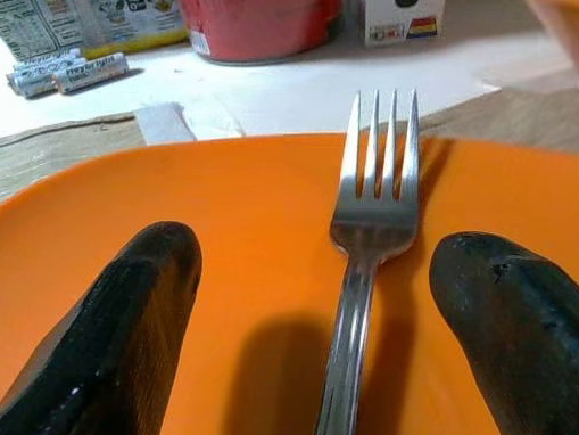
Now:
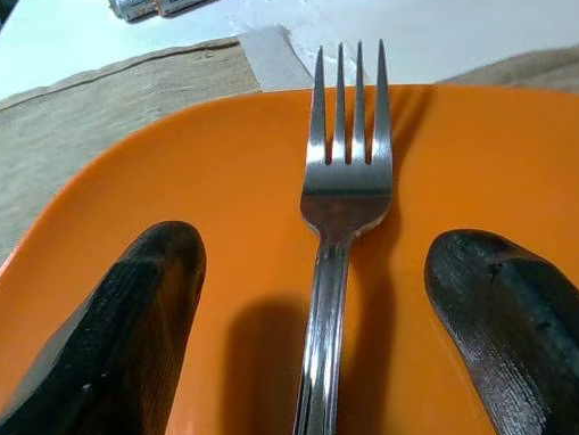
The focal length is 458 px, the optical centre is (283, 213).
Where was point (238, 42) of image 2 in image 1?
[133, 117]
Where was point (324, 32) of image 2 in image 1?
[215, 108]
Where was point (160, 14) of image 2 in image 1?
[60, 92]
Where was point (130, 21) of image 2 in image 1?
[29, 97]
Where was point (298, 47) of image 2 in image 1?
[190, 121]
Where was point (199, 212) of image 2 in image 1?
[80, 270]
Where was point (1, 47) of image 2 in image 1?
out of view
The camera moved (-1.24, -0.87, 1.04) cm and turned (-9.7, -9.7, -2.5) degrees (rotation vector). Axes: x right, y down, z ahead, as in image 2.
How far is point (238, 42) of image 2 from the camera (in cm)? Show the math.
In image 1: (133, 117)
Lens distortion: small
Without the rotation = (133, 117) rotated by (9.7, 9.7, 2.5) degrees = (216, 33)
Shift in x = 216 - 238 = -22 px
Pixels from centre = 216 - 283 = -67 px
Depth = (focal length * move right - pixels from centre * move ahead) / shift = (458 * (-1.24) - (-67) * 1.04) / (-22) = (-567.92 - (-69.68)) / (-22) = -498.24 / (-22) = 22.6 cm
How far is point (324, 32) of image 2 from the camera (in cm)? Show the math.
In image 1: (215, 108)
Lens distortion: small
Without the rotation = (215, 108) rotated by (9.7, 9.7, 2.5) degrees = (298, 22)
Shift in x = 298 - 324 = -26 px
Pixels from centre = 298 - 283 = 15 px
Depth = (focal length * move right - pixels from centre * move ahead) / shift = (458 * (-1.24) - 15 * 1.04) / (-26) = (-567.92 - 15.6) / (-26) = -583.52 / (-26) = 22.4 cm
